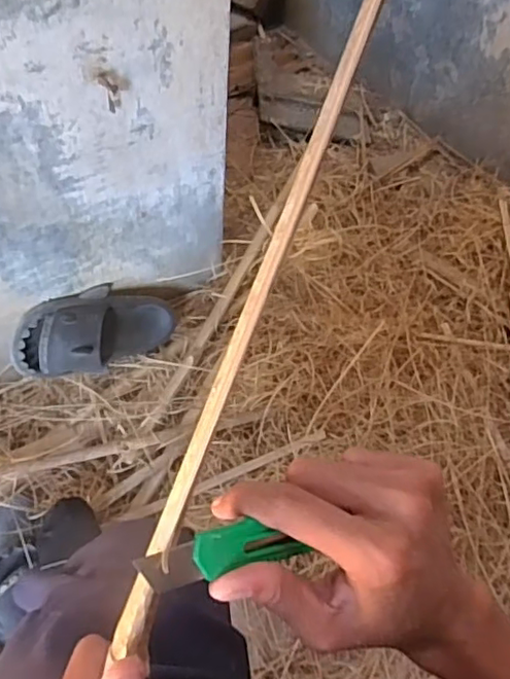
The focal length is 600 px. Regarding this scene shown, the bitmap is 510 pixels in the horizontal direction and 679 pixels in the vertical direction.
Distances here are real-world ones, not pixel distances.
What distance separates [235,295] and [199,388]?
214mm

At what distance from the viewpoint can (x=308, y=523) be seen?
0.912 ft

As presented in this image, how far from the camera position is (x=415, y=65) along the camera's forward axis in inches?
54.97

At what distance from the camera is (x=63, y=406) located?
40.09 inches

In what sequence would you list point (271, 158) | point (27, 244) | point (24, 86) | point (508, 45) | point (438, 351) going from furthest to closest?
point (271, 158) > point (508, 45) > point (438, 351) > point (27, 244) > point (24, 86)

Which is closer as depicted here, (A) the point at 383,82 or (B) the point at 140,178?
(B) the point at 140,178

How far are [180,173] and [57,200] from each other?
20.1 centimetres

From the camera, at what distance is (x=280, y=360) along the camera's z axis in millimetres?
1011

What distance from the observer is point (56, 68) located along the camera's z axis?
2.168ft

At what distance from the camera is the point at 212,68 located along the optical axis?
0.789 metres

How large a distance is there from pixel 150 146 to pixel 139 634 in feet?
2.310

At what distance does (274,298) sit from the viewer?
3.649ft

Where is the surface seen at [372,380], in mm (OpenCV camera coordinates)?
(193, 66, 1023)

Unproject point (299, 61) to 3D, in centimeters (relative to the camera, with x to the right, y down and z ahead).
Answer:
(11.7, -75.4, 159.7)

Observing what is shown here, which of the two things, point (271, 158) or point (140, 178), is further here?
point (271, 158)

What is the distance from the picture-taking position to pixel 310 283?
1077 millimetres

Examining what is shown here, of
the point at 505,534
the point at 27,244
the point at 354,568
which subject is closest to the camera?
the point at 354,568

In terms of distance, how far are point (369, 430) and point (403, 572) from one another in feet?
2.341

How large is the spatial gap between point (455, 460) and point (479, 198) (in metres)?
0.580

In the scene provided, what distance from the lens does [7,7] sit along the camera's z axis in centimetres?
58.1

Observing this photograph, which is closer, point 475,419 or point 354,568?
point 354,568

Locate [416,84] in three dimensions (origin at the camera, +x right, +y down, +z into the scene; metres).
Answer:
(0.381, -0.607, 1.421)

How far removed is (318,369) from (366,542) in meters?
0.777
